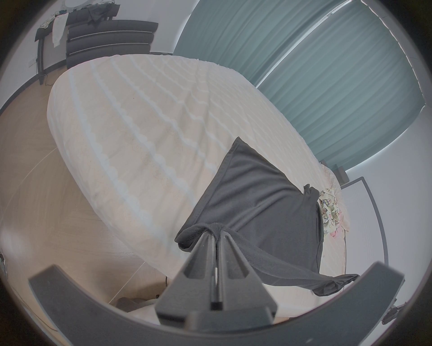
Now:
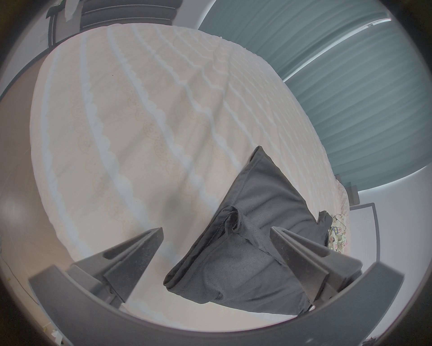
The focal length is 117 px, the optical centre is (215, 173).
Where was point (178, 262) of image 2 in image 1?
[198, 202]
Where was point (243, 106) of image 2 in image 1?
[222, 113]
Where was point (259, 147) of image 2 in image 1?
[238, 137]
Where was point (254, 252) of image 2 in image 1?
[248, 202]
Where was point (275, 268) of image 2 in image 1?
[270, 219]
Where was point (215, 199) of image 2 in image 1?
[214, 167]
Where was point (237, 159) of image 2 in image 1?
[224, 145]
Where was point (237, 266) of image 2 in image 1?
[237, 209]
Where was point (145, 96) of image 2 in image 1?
[161, 112]
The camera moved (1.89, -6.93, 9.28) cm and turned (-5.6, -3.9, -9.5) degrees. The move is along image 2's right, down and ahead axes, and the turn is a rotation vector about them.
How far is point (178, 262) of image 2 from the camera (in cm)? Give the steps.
Same point in image 1: (198, 202)
Lens distortion: too large to triangulate
Depth: about 10.5 cm
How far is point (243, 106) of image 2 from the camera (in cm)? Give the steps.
Same point in image 1: (222, 113)
Lens distortion: too large to triangulate
Depth: about 25.1 cm
